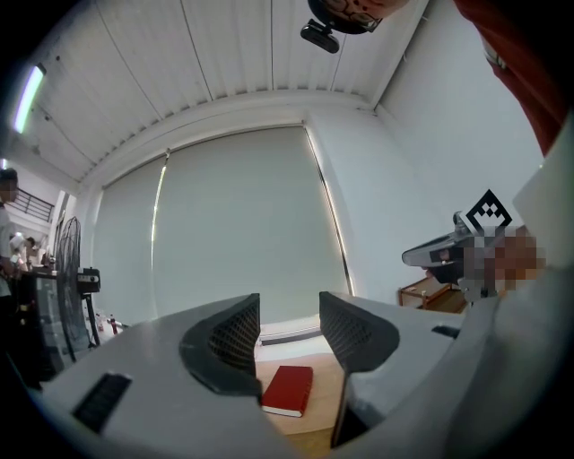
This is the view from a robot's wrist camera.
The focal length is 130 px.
Q1. How far away does pixel (281, 258) sit from the point where this was shot?
A: 60.9 cm
B: 20.4 cm
C: 105.1 cm
D: 35.3 cm
A1. C: 105.1 cm

Q2. Estimate depth: pixel (362, 238).
A: 91.1 cm
B: 187.1 cm
A2. A: 91.1 cm

Q3. For pixel (359, 260) and pixel (201, 149), which is farther from the camera?
A: pixel (359, 260)
B: pixel (201, 149)
A3. B: pixel (201, 149)

Q4. Estimate how far from the lens pixel (200, 190) is.
A: 173.6 cm
B: 51.0 cm
C: 115.4 cm
D: 76.7 cm
A4. C: 115.4 cm

